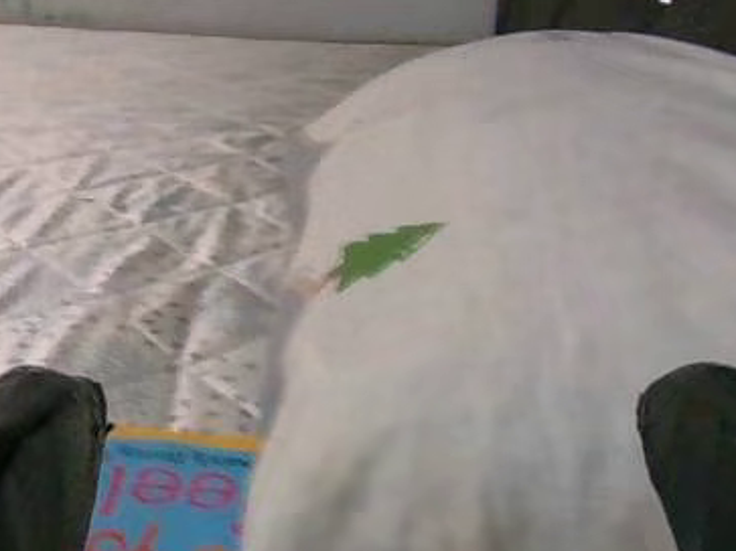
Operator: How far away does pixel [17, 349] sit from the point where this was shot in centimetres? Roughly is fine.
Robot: 47
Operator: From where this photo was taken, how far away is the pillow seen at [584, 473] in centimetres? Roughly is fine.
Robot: 22
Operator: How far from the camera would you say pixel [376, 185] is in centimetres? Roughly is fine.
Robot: 38
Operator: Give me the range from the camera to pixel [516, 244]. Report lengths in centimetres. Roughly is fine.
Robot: 29
